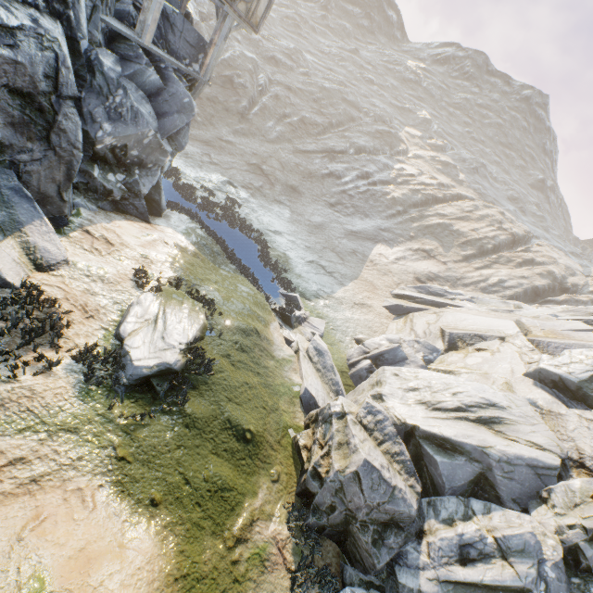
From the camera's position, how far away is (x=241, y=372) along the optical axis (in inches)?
380

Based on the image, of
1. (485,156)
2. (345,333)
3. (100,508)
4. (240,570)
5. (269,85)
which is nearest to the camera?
(100,508)

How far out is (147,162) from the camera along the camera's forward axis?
1233 cm

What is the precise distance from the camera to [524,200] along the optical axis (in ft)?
193

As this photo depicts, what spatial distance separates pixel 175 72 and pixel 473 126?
8353 cm

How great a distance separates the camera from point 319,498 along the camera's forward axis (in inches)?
298

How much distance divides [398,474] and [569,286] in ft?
117

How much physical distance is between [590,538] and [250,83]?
143ft

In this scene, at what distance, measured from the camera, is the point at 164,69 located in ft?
43.8

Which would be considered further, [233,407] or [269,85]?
[269,85]

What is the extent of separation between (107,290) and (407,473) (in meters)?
9.74

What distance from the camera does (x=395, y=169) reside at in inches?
1561

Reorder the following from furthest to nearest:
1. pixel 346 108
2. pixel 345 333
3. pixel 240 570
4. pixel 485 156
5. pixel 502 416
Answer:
pixel 485 156 → pixel 346 108 → pixel 345 333 → pixel 502 416 → pixel 240 570

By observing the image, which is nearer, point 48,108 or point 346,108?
point 48,108

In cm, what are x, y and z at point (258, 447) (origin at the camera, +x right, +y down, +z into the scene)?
(-103, 416, 813)

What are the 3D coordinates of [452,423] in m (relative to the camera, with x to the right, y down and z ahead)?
(5.18, 4.22, 9.83)

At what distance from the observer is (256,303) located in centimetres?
1359

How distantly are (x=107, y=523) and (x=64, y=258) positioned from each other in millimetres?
6138

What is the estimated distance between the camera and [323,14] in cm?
7288

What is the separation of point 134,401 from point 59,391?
4.65 feet

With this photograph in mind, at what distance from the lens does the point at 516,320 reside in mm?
18453

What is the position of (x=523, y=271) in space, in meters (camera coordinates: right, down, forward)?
(23.24, -2.61, 30.42)
